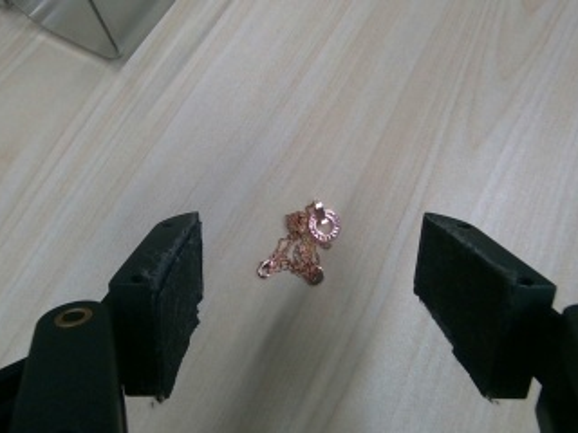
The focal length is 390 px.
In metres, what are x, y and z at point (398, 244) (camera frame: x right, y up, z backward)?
(0.042, -0.011, -0.153)

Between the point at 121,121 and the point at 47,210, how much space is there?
4.6 cm

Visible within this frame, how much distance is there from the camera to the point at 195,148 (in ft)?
0.528

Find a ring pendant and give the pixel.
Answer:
(304, 246)

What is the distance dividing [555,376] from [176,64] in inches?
6.75

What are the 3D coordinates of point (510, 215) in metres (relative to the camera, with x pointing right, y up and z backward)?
(0.088, 0.000, -0.159)

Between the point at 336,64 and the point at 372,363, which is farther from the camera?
the point at 336,64

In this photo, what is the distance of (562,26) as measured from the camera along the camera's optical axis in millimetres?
190

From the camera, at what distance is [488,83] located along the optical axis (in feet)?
0.583

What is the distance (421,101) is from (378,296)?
0.088m

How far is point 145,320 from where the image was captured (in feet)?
0.223

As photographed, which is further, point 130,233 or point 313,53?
point 313,53

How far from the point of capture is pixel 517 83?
0.178m

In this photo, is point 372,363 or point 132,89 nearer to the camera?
point 372,363

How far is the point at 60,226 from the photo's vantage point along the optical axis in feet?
0.487

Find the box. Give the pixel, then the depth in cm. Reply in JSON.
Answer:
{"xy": [87, 24], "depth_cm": 14.9}

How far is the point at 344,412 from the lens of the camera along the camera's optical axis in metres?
0.134

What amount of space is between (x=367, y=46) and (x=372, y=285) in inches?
4.31

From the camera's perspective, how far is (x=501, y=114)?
0.173 m
